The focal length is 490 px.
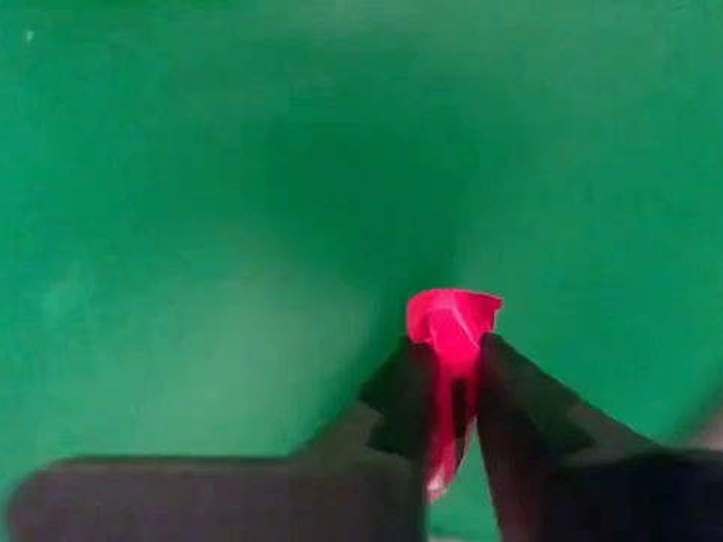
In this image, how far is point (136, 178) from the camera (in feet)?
0.379

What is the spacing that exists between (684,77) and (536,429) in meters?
0.106

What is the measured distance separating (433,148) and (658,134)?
2.42 inches

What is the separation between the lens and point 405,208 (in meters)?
0.123

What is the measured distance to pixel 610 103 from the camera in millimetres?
117

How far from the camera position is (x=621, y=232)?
0.131 metres

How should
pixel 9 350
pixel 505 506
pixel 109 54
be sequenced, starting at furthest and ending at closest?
pixel 9 350
pixel 109 54
pixel 505 506

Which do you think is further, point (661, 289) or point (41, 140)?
point (661, 289)

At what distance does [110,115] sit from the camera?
0.360 ft

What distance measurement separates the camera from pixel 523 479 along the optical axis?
0.223ft

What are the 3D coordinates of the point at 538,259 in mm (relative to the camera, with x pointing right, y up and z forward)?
(50, 3, 133)

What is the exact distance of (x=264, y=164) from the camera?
116mm

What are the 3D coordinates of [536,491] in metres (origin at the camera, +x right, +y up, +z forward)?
(0.024, -0.030, 0.063)

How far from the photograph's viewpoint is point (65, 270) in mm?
123

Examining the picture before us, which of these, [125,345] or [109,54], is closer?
[109,54]

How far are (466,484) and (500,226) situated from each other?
0.092m

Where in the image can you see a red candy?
(452, 331)

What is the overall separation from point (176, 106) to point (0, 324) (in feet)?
0.229
